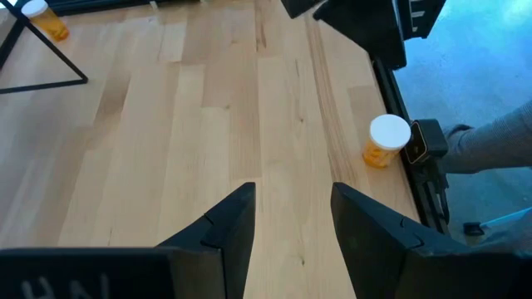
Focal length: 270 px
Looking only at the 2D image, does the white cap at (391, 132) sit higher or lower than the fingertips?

higher

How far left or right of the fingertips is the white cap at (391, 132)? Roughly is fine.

5 inches right

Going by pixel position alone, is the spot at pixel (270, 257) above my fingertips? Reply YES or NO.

NO

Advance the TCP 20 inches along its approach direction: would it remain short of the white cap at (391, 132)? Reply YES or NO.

NO

